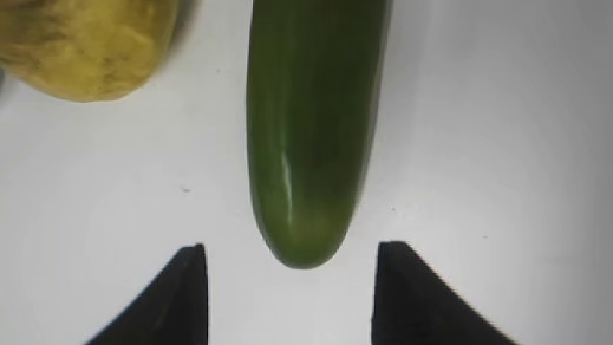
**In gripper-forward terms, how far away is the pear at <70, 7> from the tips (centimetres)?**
9.7 cm

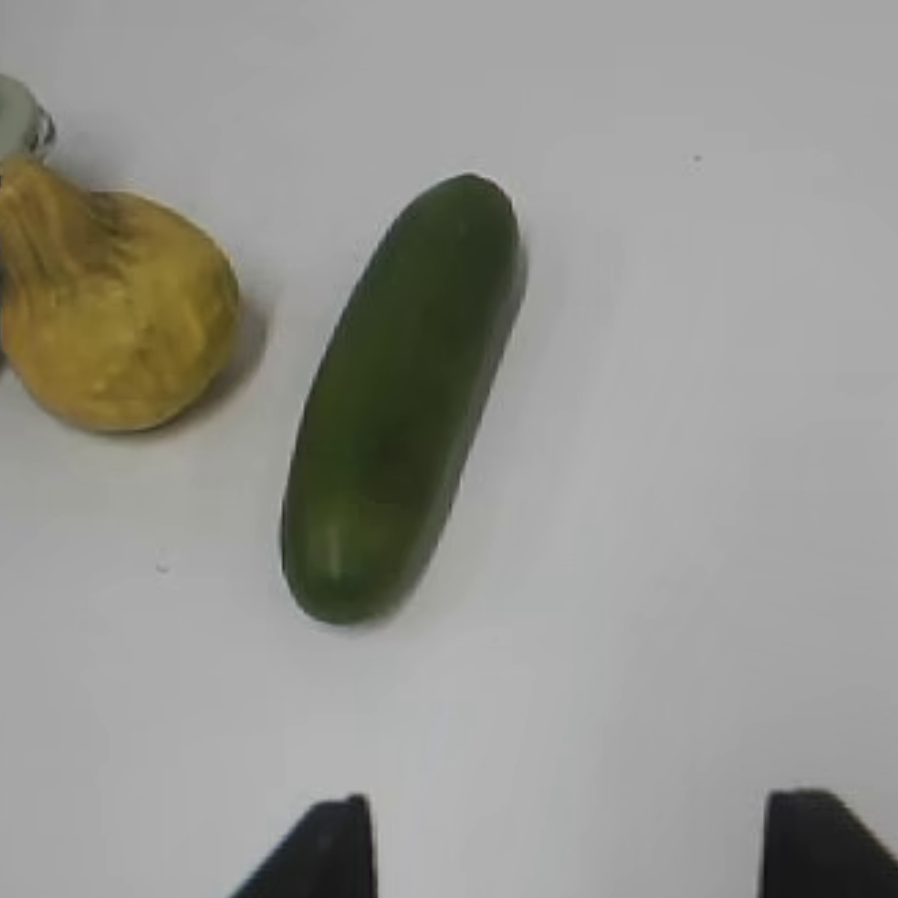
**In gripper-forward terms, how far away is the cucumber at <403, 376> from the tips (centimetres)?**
29.3 cm

